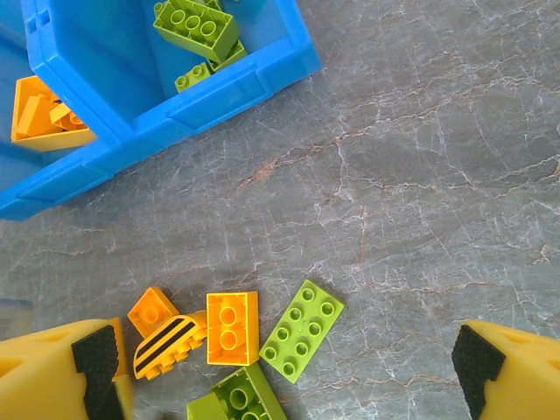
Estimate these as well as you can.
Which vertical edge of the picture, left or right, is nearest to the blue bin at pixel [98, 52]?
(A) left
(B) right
A

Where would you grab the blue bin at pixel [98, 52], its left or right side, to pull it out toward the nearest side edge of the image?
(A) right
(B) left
B

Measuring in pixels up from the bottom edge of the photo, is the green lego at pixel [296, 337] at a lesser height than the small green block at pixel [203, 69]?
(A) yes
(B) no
A

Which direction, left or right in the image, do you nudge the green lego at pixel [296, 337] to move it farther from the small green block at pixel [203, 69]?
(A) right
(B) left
A

